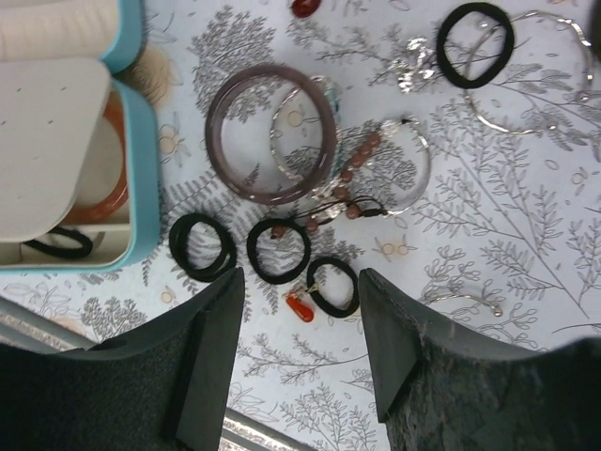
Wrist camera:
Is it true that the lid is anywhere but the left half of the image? no
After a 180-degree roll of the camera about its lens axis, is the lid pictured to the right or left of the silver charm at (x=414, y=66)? right
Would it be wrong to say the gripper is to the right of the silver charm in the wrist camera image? yes
